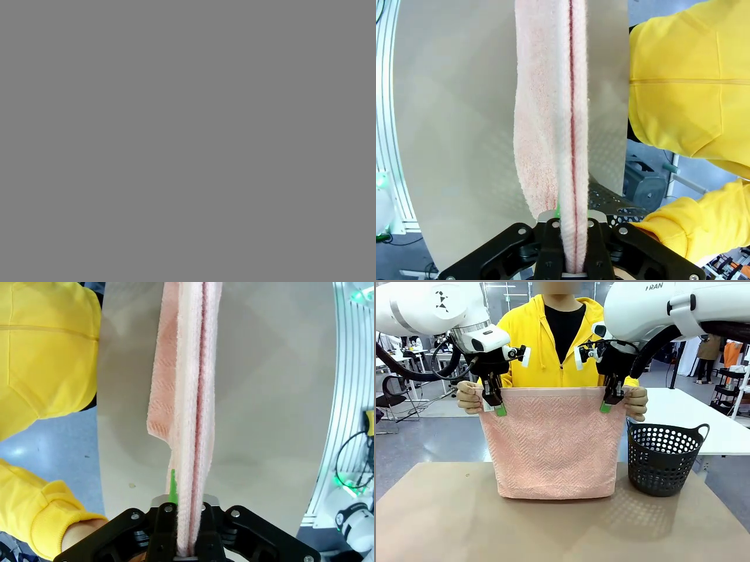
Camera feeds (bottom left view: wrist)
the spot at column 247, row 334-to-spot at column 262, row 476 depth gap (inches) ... 2.6
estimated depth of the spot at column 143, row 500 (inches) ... 22.4
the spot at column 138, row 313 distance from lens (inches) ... 18.2
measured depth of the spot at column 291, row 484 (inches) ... 19.4
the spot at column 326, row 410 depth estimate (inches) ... 17.2
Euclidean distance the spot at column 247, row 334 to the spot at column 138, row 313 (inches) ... 10.5
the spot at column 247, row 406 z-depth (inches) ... 18.5
